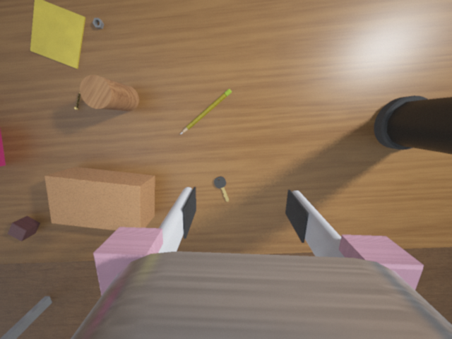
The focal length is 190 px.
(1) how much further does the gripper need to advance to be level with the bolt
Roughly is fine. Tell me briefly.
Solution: It's 22 cm.
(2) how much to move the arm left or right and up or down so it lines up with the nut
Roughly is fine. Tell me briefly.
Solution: Translate 23 cm to the left and 21 cm up.
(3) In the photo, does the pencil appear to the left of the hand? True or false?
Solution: true
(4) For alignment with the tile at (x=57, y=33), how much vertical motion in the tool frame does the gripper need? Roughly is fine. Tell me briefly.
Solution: You need 20 cm up.
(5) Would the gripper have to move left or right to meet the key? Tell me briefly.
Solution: I'd say left.
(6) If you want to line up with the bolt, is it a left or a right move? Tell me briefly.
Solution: That's left.
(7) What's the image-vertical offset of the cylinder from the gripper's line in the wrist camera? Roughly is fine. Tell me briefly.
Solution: A correction of 9 cm up.
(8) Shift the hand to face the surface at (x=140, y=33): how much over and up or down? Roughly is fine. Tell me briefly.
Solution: Approximately 16 cm to the left and 19 cm up.
